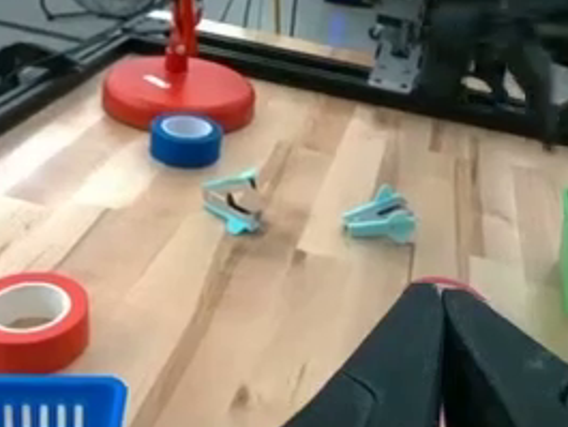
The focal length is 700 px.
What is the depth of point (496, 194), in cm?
68.8
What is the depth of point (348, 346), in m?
0.453
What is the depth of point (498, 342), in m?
0.085
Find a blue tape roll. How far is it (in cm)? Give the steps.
Position in the image: (187, 136)
Opposite edges: (151, 141), (219, 141)
Size in the image = 219 - 151 = 68 px
True size ~ 6.0 cm
Distance = focal length * true size / size in the image = 700 * 6.0 / 68 = 61.8 cm
